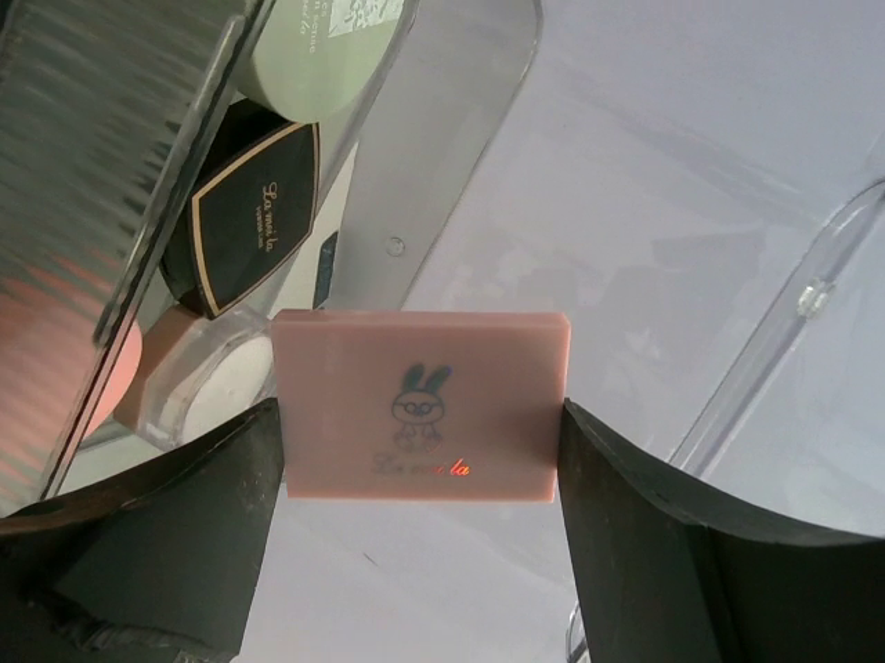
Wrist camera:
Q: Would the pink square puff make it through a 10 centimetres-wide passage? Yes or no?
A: yes
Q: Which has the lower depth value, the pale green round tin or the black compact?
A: the pale green round tin
